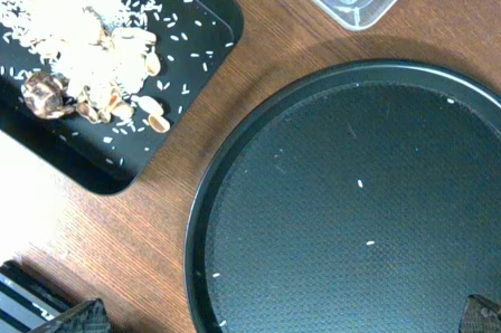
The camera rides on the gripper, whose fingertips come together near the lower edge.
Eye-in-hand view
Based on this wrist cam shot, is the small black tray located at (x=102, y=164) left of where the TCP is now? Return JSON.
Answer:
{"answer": true}
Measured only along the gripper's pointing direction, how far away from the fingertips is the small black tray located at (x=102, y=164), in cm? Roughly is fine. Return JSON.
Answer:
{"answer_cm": 22}
